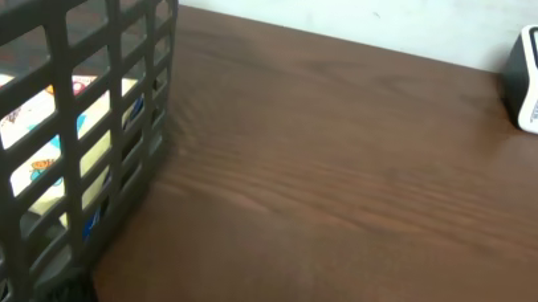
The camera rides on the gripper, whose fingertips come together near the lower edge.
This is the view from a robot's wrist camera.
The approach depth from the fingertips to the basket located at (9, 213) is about 5.0 centimeters.
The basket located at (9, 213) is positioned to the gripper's left.
